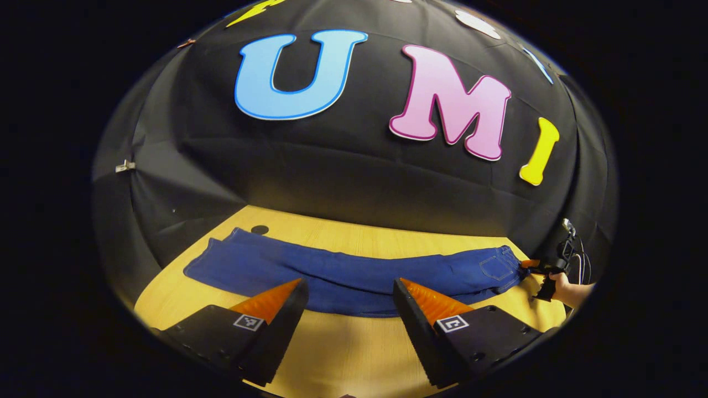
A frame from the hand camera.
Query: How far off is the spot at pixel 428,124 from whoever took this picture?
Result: ~12.9 inches
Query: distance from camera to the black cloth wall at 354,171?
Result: ~17.2 inches
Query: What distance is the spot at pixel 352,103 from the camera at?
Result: ~12.7 inches
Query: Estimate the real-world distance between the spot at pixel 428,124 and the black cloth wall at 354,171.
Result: ~8.8 inches
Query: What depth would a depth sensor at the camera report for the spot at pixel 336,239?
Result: ~19.2 inches
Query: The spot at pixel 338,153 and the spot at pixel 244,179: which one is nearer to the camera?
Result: the spot at pixel 338,153
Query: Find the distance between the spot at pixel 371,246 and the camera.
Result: ~18.6 inches
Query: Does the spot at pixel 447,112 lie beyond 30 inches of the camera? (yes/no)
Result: no
